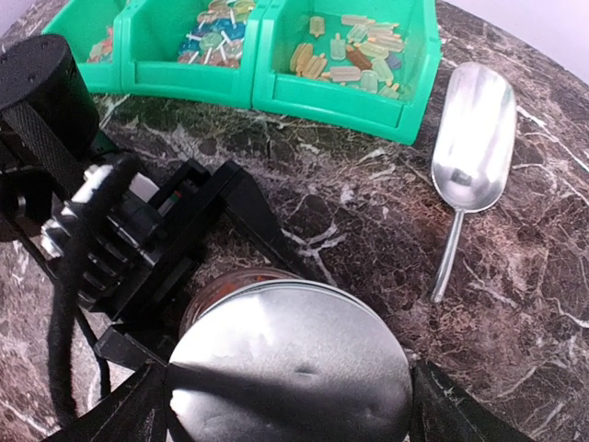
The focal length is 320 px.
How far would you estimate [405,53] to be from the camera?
0.245 m

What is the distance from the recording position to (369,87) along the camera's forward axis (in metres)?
0.249

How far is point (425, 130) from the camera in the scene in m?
0.242

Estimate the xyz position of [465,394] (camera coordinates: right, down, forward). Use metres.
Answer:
(0.048, 0.047, 0.067)

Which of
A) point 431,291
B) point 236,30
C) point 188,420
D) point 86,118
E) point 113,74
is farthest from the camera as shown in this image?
point 236,30

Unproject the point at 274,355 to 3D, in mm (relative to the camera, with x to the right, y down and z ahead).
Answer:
(-3, 41, 90)

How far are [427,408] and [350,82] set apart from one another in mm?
248

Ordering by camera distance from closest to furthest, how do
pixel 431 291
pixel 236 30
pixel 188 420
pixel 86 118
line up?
pixel 188 420 → pixel 86 118 → pixel 431 291 → pixel 236 30

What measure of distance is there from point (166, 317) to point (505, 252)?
0.259m

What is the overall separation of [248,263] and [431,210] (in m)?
0.139

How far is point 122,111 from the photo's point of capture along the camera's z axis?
0.866ft

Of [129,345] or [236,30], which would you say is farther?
[236,30]

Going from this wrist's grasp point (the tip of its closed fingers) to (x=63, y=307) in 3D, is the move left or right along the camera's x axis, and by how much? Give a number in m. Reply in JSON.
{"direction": "left", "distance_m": 0.058}

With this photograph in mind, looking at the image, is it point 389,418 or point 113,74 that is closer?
point 389,418

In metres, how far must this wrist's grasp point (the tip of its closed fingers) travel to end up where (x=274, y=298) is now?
0.029

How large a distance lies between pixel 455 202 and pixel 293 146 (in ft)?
0.418

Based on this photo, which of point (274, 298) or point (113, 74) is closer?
point (274, 298)

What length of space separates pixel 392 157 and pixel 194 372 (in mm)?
207

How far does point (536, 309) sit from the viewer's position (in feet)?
0.620

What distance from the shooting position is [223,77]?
0.698 feet

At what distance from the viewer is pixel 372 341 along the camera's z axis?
90mm

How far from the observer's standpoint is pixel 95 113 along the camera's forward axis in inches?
5.78

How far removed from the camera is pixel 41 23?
35.5cm

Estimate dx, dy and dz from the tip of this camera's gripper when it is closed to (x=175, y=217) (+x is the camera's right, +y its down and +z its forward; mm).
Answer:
(-56, -54, 58)

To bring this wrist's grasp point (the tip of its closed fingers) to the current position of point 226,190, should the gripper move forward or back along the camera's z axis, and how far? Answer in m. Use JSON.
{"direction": "forward", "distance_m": 0.068}

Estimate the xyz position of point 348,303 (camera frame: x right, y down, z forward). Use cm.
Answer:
(1.9, 2.5, 9.4)

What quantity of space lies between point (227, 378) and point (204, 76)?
0.678 feet
